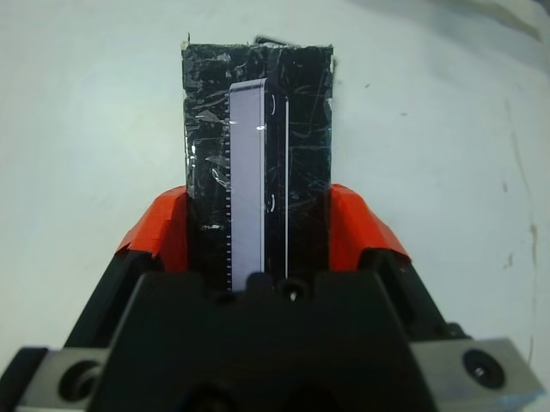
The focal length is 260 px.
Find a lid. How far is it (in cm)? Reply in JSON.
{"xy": [257, 146], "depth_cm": 10.6}
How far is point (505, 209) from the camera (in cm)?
17.3
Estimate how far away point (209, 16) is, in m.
0.179
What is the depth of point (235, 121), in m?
0.106
